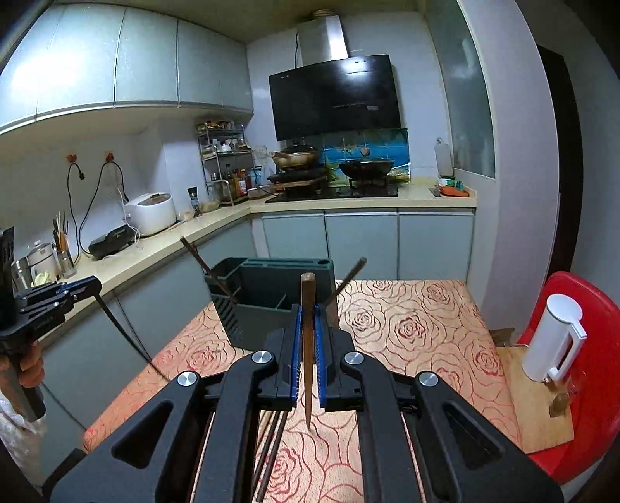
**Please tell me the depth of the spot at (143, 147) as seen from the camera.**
About 114.8 centimeters.

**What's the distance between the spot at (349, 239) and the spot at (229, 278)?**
About 89.5 centimeters.

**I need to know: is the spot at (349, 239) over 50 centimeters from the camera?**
Yes.

